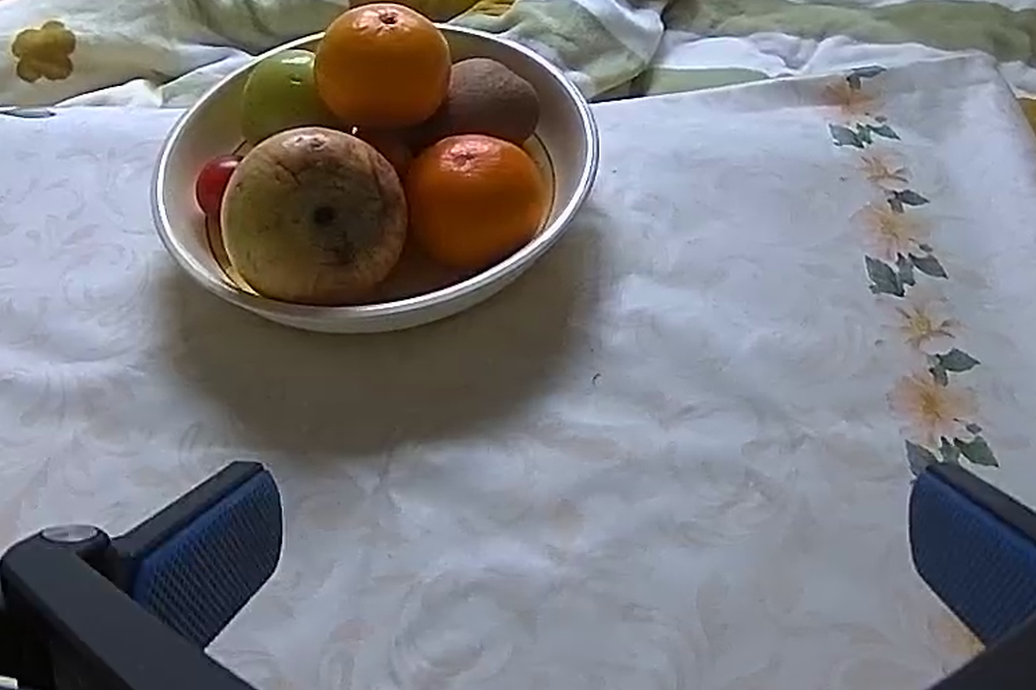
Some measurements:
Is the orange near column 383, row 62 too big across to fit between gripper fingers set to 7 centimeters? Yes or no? No.
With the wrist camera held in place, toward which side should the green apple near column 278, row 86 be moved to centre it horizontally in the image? Right.
